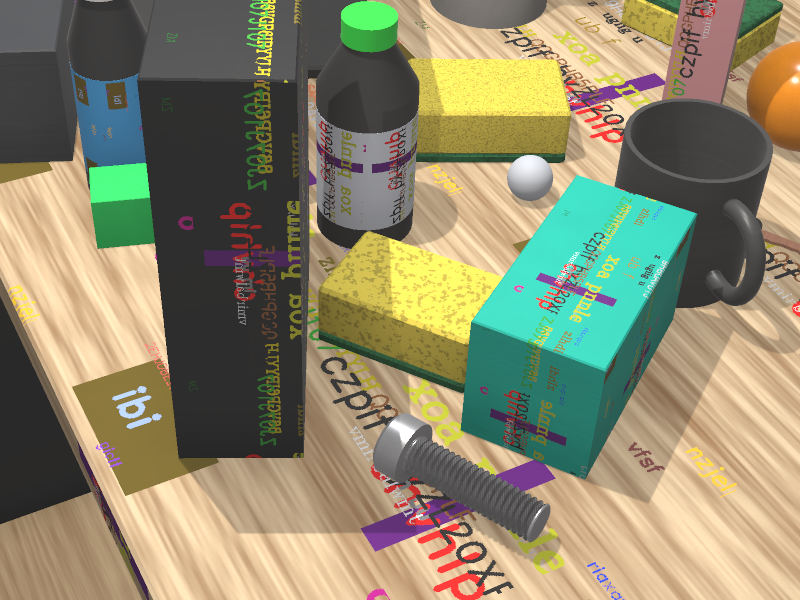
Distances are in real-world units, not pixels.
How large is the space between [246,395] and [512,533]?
0.139 m

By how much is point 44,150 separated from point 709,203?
0.398m

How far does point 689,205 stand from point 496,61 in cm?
21.1

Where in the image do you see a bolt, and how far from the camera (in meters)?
[456, 477], 0.614 meters

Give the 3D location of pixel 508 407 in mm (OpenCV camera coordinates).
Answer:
(52, 51, 640)

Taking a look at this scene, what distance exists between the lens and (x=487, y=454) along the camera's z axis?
2.153 feet

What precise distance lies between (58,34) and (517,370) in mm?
357

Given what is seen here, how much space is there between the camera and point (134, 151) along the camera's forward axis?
0.773 meters

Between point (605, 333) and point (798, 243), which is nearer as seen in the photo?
point (605, 333)

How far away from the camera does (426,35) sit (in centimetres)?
95.1

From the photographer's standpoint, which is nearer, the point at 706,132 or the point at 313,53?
the point at 706,132

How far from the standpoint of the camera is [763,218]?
0.806 metres

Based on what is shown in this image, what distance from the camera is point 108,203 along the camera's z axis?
29.24 inches

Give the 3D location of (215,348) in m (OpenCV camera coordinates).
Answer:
(-0.082, 0.022, 0.599)

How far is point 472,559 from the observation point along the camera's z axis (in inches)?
23.95

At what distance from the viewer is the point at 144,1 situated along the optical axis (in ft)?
3.126

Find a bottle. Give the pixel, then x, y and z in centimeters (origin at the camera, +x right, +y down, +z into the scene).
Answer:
[366,130], at (-1.8, -9.0, 71.5)

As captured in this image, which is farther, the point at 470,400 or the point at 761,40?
the point at 761,40

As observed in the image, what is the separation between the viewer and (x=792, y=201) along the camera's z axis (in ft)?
2.690
